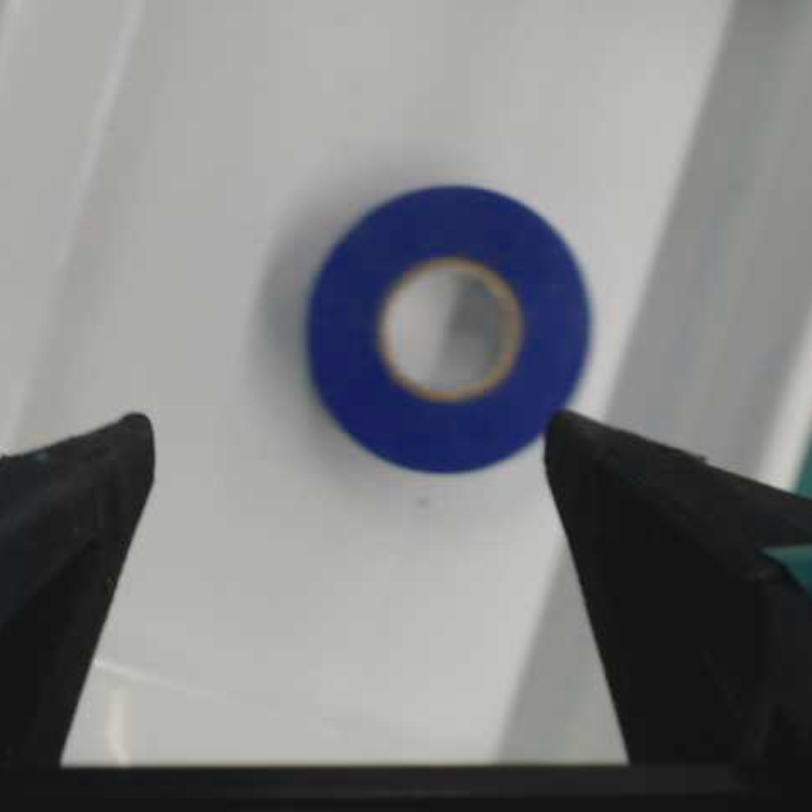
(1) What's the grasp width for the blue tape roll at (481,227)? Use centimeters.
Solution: 7.2
